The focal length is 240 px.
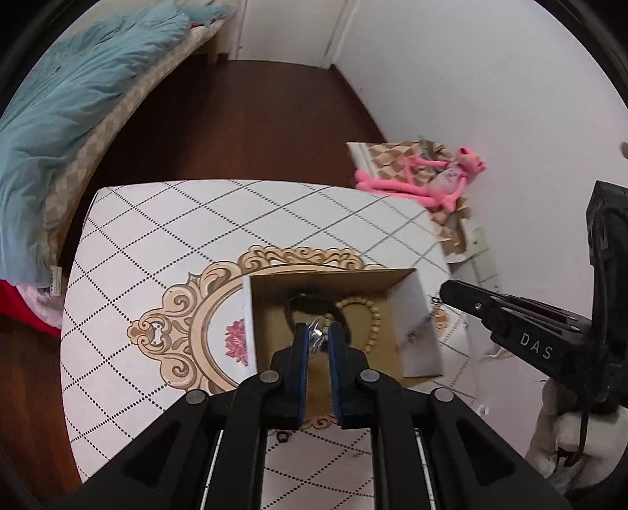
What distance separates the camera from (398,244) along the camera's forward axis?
1.135 ft

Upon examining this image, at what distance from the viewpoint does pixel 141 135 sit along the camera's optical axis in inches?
33.18

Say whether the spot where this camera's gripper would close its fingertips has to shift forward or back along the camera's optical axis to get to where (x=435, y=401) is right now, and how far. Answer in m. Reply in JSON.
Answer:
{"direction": "back", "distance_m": 0.070}

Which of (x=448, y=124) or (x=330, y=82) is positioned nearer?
(x=448, y=124)

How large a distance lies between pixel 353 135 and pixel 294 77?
848 mm

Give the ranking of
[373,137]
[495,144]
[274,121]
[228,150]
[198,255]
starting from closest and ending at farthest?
[198,255] → [495,144] → [228,150] → [274,121] → [373,137]

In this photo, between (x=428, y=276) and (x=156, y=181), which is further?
(x=156, y=181)

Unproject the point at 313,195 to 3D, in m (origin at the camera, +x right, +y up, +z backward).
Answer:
(-0.004, 0.103, -0.341)

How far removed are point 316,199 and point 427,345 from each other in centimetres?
24.4

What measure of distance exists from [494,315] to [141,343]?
1.006ft

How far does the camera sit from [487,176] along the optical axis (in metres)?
0.611

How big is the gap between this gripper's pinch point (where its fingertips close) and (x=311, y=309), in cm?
13.1

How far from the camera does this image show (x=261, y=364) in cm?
22.5

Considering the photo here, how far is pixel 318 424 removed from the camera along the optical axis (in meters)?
0.215

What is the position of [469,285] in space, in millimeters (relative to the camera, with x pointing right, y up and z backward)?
(114, -15, -153)

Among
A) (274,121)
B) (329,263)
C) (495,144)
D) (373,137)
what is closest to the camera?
(329,263)

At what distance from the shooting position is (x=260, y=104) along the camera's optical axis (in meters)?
1.162

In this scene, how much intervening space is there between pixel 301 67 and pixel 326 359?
2.307 metres

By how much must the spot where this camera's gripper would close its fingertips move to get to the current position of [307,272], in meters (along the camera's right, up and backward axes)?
(-0.007, 0.029, -0.079)

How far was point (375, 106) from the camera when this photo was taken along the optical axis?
1.199 metres

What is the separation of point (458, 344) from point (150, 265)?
42.9 centimetres

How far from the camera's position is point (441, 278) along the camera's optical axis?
1.128 feet

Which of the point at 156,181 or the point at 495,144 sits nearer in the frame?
the point at 495,144

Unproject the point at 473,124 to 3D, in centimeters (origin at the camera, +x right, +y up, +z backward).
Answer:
(56.2, 50.7, -61.3)

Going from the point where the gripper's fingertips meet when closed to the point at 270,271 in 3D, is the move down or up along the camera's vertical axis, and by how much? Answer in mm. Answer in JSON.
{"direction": "up", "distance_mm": 29}

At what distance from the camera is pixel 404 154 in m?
0.790

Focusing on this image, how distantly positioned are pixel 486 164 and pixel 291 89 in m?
1.364
